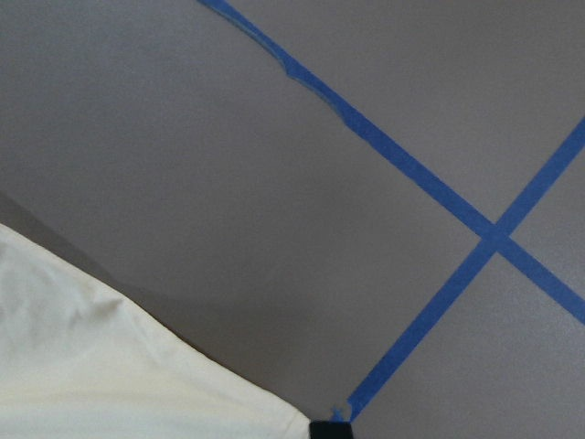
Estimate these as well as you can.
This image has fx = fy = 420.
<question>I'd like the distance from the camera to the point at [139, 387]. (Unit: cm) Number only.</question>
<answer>22</answer>
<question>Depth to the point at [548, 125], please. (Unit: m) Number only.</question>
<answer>0.22</answer>
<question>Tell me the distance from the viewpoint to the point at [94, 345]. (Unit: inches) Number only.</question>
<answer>9</answer>
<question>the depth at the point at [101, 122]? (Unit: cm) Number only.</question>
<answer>23</answer>
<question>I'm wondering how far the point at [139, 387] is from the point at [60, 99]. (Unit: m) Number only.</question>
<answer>0.16</answer>
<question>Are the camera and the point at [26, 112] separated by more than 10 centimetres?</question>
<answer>Yep.</answer>
